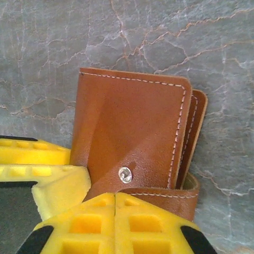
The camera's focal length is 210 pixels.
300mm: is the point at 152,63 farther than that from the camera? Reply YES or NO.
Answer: NO
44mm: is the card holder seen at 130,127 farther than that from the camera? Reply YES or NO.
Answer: YES
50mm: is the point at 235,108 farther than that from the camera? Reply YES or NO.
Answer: YES
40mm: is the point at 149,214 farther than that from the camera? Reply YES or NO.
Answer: YES
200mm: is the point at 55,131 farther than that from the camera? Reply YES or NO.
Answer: NO
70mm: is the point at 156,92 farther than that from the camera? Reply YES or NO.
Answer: YES
